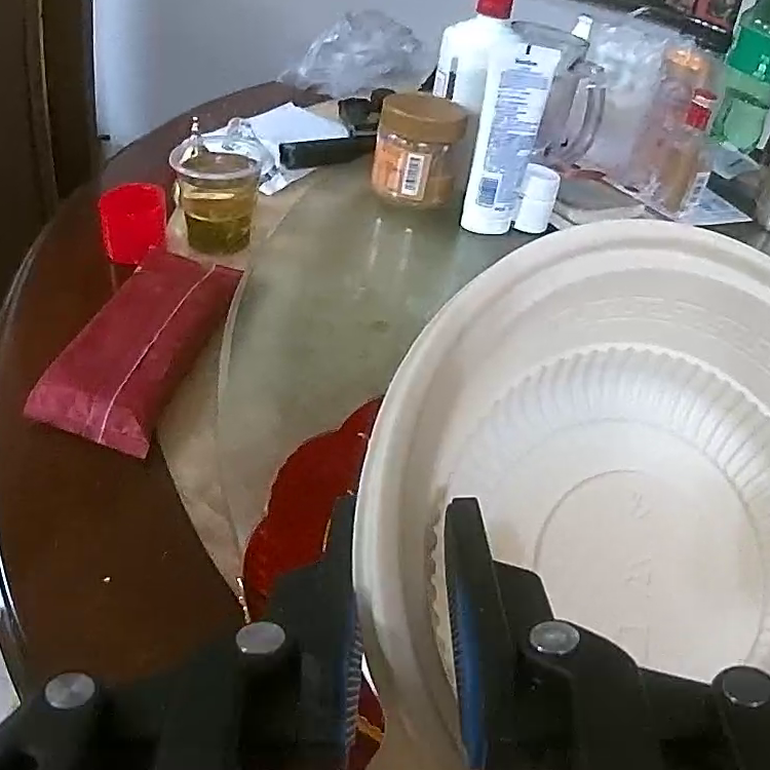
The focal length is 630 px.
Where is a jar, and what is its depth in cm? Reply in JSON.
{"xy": [419, 150], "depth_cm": 46.6}
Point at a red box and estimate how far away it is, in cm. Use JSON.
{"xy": [137, 350], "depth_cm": 34.9}
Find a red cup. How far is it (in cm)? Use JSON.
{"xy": [131, 220], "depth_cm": 42.7}
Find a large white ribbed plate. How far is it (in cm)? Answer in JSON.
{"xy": [650, 479], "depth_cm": 14.7}
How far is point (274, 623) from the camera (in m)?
0.080
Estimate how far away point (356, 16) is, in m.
0.702
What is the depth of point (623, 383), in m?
0.148
